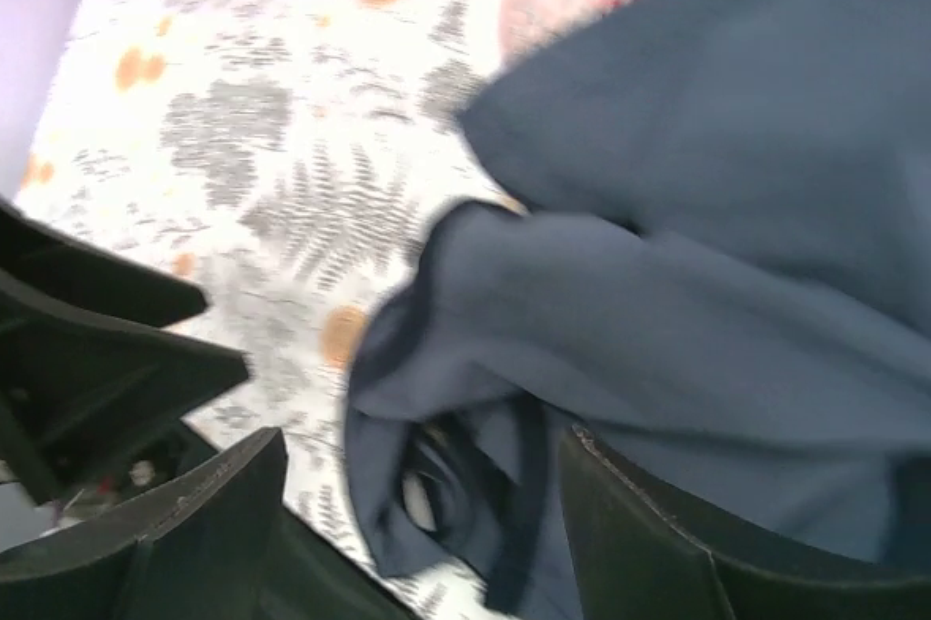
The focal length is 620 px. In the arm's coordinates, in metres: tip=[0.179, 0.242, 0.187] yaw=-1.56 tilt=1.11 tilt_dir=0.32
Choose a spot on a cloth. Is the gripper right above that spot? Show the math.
Cloth: pixel (707, 293)
Where the gripper would land: (615, 448)
Offset right in the picture ~ 0.057 m
Offset up in the picture ~ 0.047 m
Picture right, in the arm's axes = (cos(yaw), sin(yaw)) = (cos(-1.56), sin(-1.56)) = (0.011, -1.000)
Picture up, in the arm's axes = (-sin(yaw), cos(yaw)) = (1.000, 0.011)
Move = offset right * picture right + offset up * picture up = 0.057 * (0.011, -1.000) + 0.047 * (1.000, 0.011) = (0.048, -0.056) m
New position = tip + move = (0.179, 0.242) + (0.048, -0.056) = (0.227, 0.186) m
Length of the move = sqrt(0.048**2 + (-0.056)**2) = 0.074 m
Lined up (within 0.02 m)? 0.074 >= 0.02, so no
